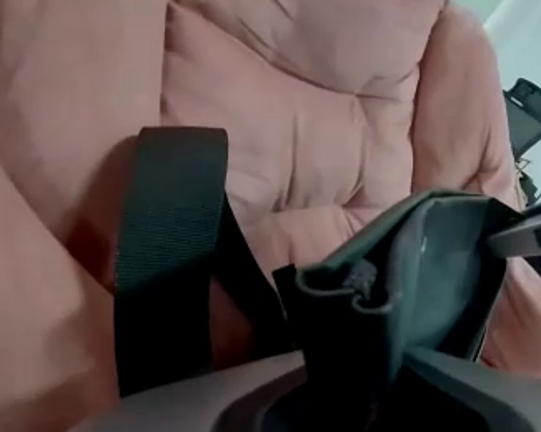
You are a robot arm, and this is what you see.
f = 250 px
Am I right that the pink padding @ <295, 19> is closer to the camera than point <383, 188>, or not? Yes.
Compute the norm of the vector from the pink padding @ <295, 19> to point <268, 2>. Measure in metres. Approximately 0.029 metres.
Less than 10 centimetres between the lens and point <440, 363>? Yes.
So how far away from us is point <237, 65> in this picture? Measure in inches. Approximately 7.5 inches.
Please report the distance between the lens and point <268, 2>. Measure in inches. Approximately 6.8 inches.
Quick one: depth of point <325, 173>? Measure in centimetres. Approximately 27.9 centimetres.
